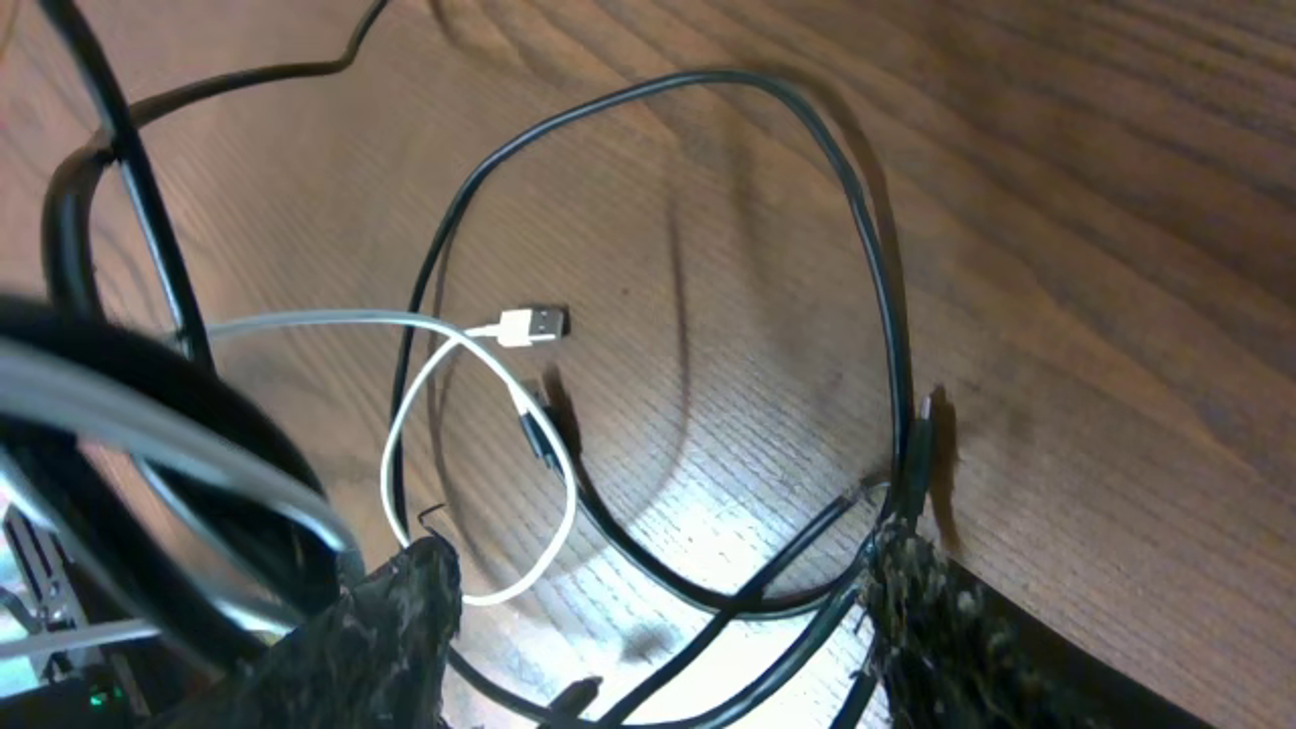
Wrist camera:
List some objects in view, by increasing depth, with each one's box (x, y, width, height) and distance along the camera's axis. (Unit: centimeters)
- black cable: [599, 496, 256, 231]; 20.2 cm
- black cable: [577, 470, 257, 150]; 20.6 cm
- black cable: [537, 676, 64, 53]; 24.0 cm
- white USB cable: [209, 308, 368, 297]; 26.3 cm

